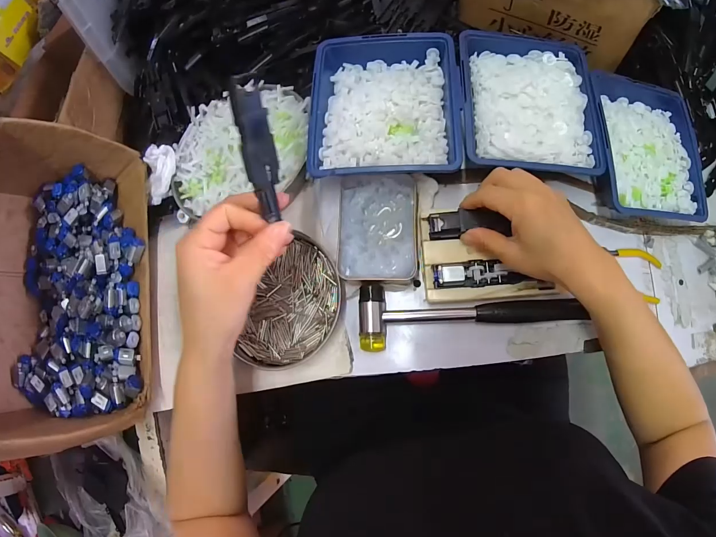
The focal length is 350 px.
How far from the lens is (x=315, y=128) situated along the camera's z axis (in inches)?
12.86

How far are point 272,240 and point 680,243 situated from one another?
17.35 inches

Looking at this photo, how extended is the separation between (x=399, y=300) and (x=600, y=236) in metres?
0.23

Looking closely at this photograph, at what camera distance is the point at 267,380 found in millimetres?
339

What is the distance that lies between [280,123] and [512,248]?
26.8cm

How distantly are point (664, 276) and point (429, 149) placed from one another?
0.994 feet

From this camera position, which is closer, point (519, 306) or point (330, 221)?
point (519, 306)

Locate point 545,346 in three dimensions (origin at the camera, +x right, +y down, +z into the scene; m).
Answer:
(0.181, 0.075, 0.303)

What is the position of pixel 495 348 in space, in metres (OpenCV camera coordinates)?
(0.129, 0.075, 0.310)

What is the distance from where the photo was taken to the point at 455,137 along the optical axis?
30.4 centimetres

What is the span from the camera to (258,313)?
0.35 meters

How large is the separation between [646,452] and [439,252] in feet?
0.96

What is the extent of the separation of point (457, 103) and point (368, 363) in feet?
0.87

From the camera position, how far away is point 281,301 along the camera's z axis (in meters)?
0.35

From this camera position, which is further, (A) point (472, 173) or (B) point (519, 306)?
(A) point (472, 173)

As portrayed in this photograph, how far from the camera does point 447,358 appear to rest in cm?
31.7

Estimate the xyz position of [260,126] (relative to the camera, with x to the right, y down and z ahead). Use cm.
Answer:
(-6.6, -9.2, 21.2)

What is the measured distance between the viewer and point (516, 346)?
30.7 centimetres

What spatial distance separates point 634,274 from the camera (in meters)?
0.30

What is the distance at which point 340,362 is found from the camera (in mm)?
331
